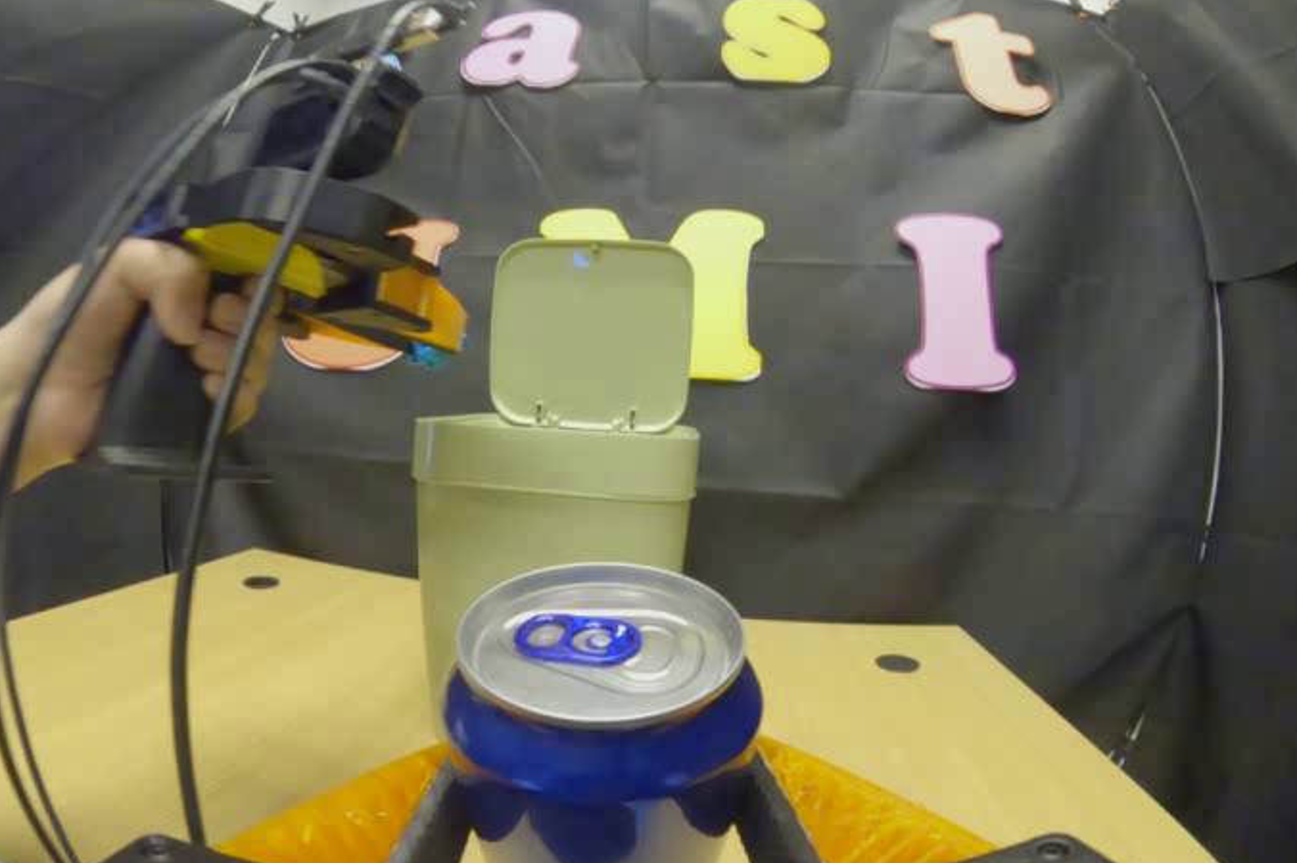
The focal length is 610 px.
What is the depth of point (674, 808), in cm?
9.6
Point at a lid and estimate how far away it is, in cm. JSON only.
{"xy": [591, 296], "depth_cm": 55.2}
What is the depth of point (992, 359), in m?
0.730
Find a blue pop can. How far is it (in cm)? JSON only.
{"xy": [599, 693], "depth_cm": 10.2}
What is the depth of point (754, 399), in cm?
85.1
